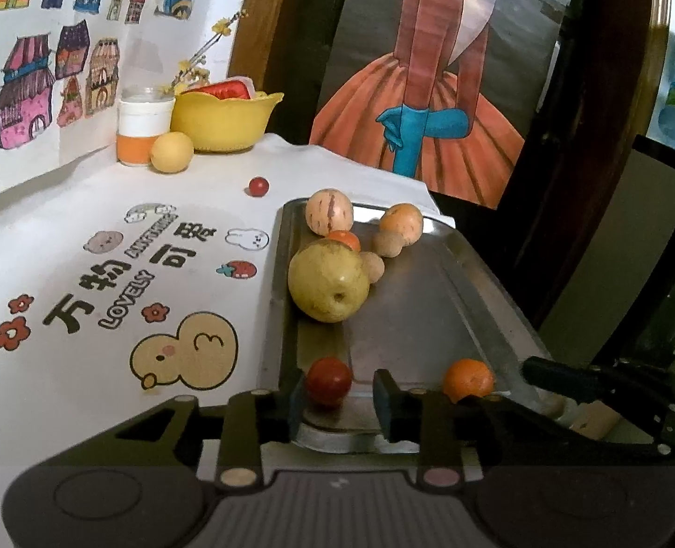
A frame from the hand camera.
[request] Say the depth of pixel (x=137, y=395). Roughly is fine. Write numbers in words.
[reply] Fifteen centimetres
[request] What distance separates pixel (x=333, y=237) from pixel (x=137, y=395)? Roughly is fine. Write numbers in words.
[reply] Twenty centimetres
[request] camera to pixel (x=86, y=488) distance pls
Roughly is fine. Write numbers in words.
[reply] Four centimetres
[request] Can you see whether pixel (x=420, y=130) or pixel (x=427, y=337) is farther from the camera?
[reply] Pixel (x=420, y=130)
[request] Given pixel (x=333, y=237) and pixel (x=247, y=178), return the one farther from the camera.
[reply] Pixel (x=247, y=178)
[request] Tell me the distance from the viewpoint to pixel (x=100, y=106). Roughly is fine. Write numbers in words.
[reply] Thirty-three centimetres
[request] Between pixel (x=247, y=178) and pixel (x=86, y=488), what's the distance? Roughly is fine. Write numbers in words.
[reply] Forty-four centimetres
